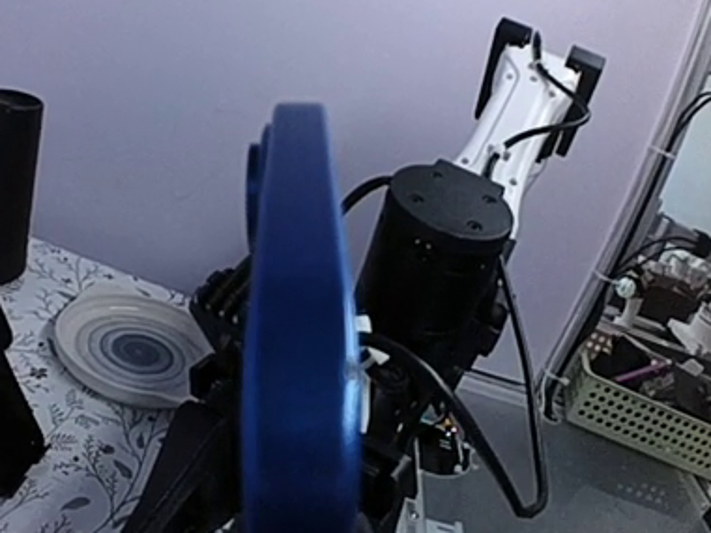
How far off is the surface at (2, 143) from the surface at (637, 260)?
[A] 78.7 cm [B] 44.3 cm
A

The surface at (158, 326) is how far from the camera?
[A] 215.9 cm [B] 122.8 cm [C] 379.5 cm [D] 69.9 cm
D

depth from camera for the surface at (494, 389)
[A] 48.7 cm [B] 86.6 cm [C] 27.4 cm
B

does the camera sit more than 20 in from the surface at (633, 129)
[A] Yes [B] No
A

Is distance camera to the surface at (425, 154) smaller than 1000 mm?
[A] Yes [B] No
A

